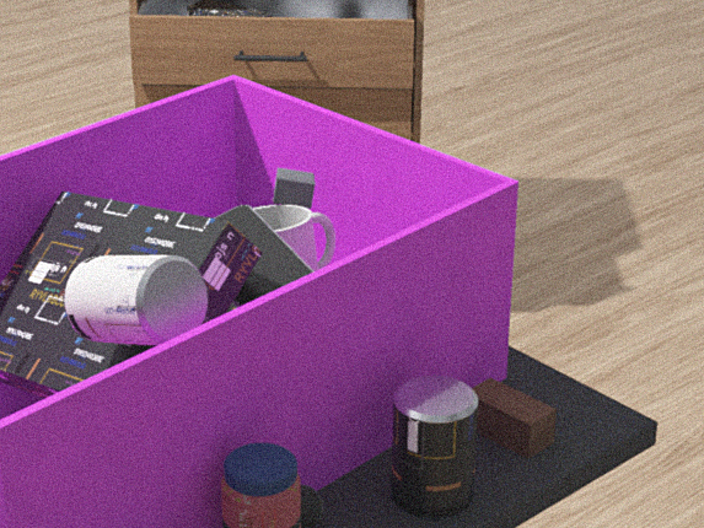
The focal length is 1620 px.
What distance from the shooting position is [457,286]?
152.9 centimetres

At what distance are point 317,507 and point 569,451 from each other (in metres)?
0.27

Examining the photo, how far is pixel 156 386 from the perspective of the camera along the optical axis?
1.27m

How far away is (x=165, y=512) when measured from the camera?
4.348 feet

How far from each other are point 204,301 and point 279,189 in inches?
11.34

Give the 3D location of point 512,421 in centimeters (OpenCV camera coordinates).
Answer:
(15.1, 14.8, 151.7)

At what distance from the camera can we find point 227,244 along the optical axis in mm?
1418

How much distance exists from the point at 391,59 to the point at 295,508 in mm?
1736

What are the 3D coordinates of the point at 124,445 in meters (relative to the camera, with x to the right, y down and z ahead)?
(-0.178, 0.142, 1.263)

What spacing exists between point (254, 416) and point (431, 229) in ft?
0.80

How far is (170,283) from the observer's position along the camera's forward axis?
1.32 meters

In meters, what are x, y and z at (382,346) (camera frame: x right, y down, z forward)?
(0.028, 0.075, 1.472)

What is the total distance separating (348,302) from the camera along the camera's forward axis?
141.3cm

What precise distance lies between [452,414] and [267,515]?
0.614 ft

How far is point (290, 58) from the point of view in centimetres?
292.9

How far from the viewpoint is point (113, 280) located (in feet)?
4.35

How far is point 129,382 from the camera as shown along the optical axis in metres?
1.24
